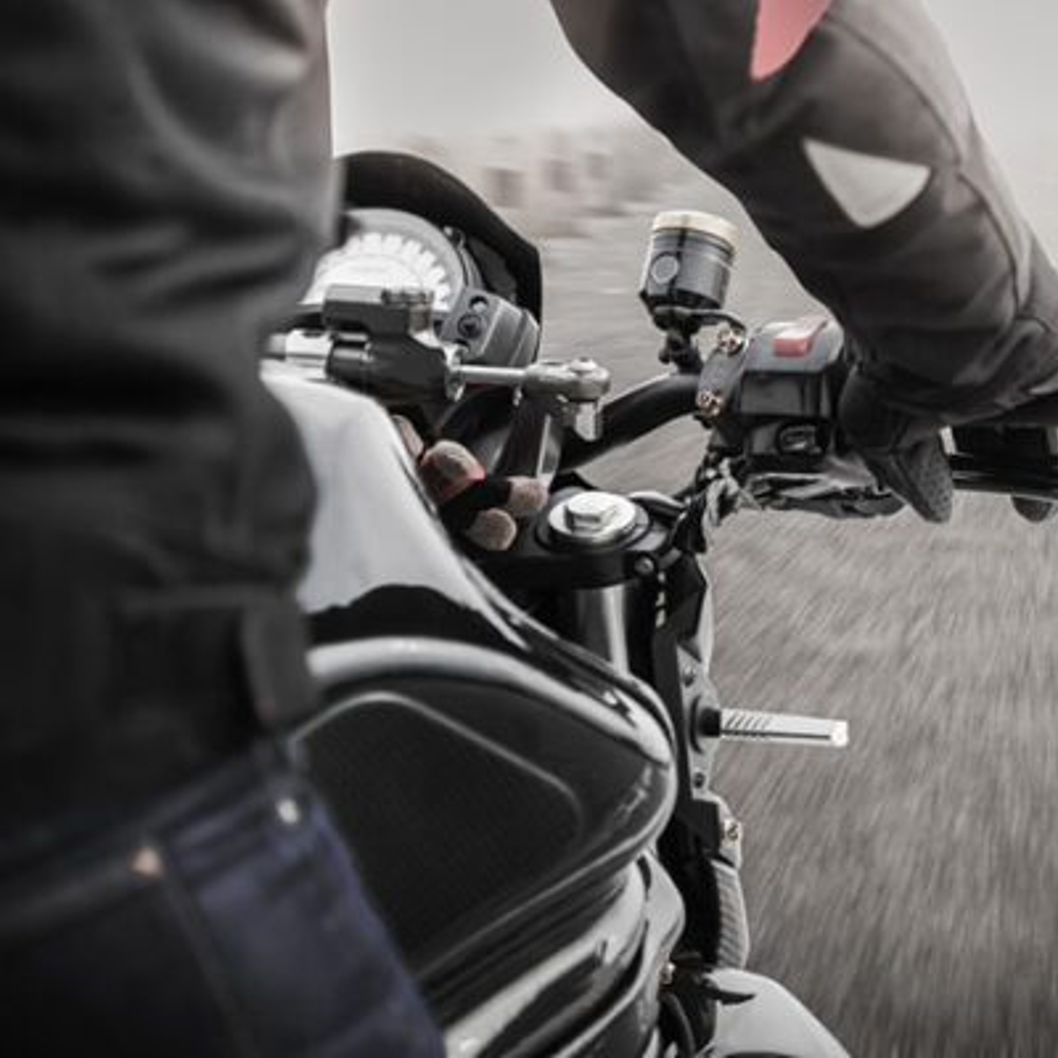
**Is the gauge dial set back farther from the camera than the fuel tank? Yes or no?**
Yes

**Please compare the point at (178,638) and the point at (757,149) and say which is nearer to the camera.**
The point at (178,638)

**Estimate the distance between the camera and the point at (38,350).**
Approx. 40.5 cm

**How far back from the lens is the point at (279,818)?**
Approx. 44.1 cm

